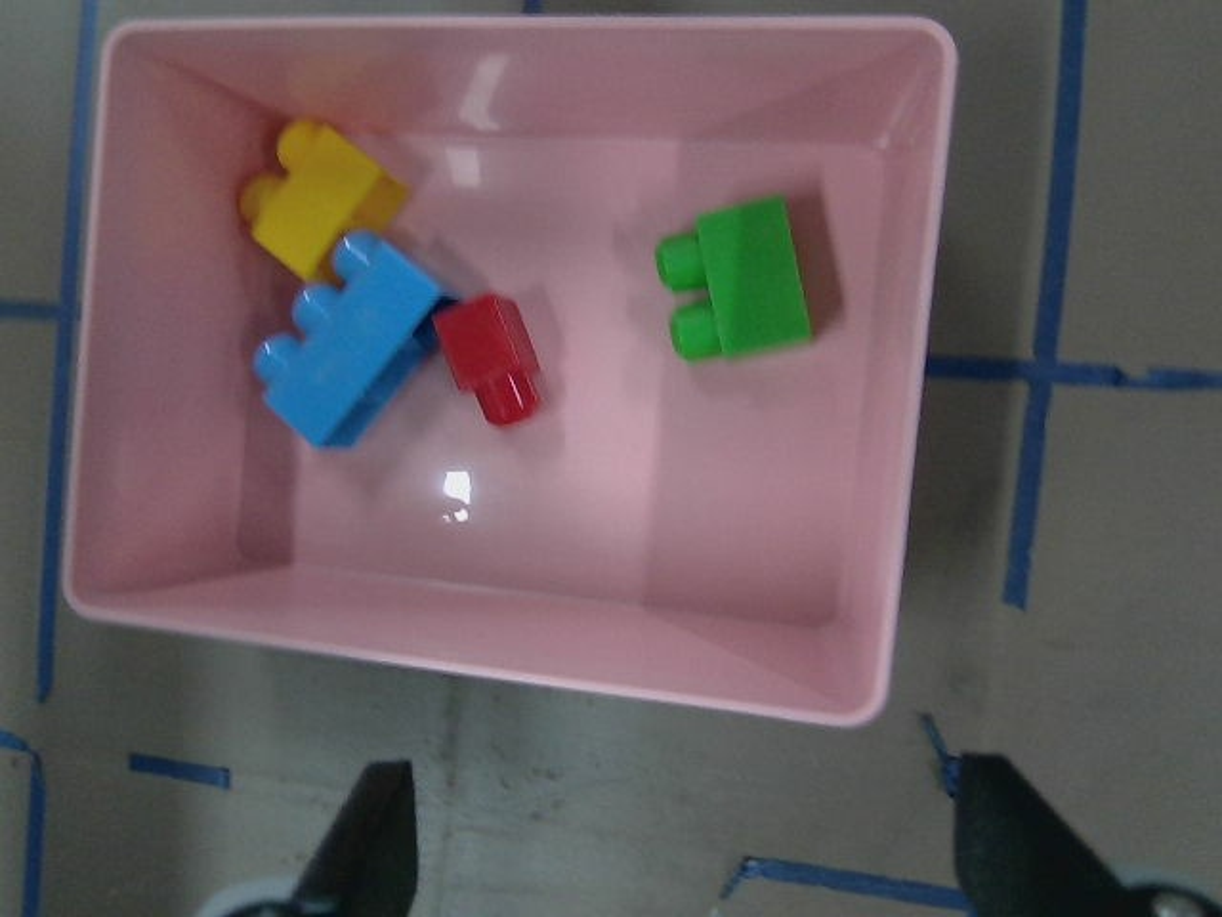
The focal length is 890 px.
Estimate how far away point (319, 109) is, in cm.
41.4
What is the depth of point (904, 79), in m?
0.326
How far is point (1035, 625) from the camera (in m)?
0.388
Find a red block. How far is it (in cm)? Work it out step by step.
Position in the image: (482, 333)
Edges: (469, 300), (515, 421)
Size in pixels = sqrt((515 - 469)**2 + (421 - 300)**2) = 129 px
Actual size ~ 5.7 cm
Depth = focal length * actual size / size in pixels = 890 * 5.7 / 129 = 39.3 cm
